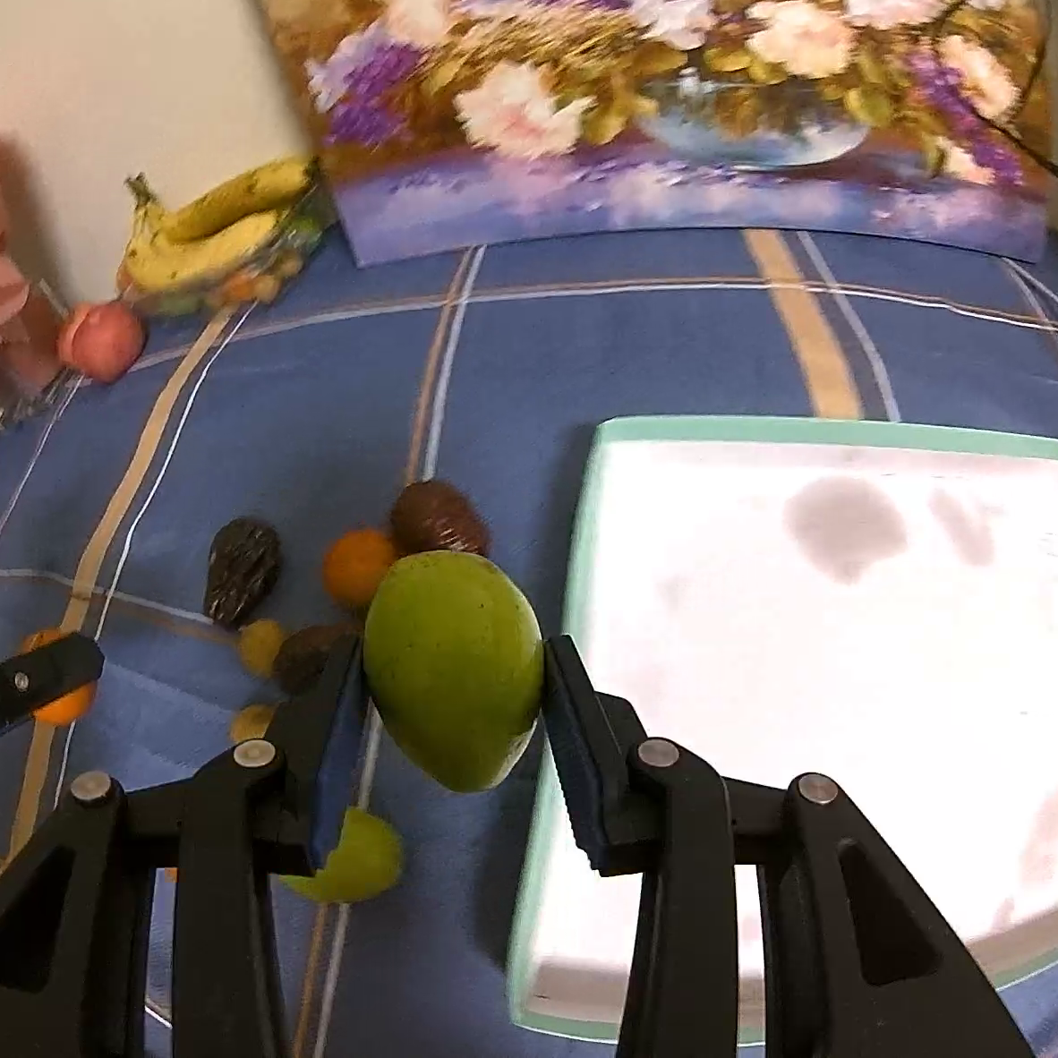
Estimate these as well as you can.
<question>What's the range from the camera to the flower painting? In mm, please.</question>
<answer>265 millimeters</answer>
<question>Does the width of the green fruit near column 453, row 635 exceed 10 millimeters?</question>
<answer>Yes</answer>
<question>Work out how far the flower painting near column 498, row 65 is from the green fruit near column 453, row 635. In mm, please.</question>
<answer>349 millimeters</answer>
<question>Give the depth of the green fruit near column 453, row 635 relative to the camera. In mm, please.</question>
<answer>102 millimeters</answer>
